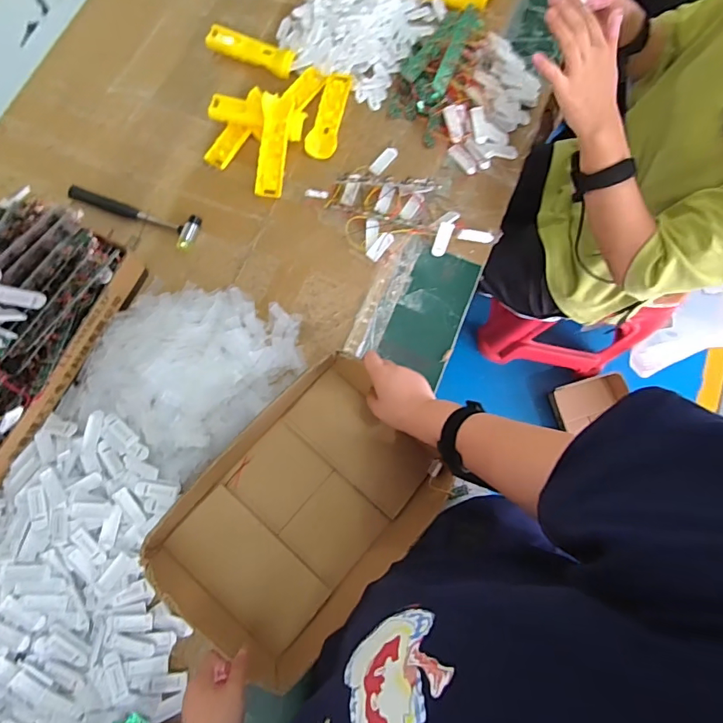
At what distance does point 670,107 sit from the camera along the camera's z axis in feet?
2.475

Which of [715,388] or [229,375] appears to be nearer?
[229,375]

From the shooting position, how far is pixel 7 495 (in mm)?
625

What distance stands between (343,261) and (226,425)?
0.320m

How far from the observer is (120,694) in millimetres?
589

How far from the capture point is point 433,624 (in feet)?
0.877

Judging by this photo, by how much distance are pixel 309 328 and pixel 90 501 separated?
1.306ft

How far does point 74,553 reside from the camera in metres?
0.608

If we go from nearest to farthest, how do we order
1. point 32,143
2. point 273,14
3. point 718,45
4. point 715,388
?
point 718,45 < point 32,143 < point 273,14 < point 715,388

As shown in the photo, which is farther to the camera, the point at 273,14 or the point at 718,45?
the point at 273,14

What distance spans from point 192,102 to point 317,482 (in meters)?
0.708

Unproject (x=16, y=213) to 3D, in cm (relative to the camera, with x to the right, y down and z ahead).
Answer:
(-43.3, -18.6, 54.5)

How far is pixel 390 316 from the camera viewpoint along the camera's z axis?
0.745m

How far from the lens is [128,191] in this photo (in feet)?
2.485

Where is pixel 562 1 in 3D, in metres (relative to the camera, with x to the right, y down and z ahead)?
(0.234, -0.422, 0.537)

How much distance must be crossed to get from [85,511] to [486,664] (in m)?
0.599

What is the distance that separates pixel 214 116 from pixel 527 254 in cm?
65.9

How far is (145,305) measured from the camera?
68.8 centimetres

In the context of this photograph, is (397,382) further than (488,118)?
No

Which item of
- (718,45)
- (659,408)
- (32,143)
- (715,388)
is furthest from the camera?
(715,388)

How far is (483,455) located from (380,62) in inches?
28.55

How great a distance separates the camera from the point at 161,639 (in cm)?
61.6

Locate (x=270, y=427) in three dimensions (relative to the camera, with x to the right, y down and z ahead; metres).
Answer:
(-0.130, 0.092, 0.649)
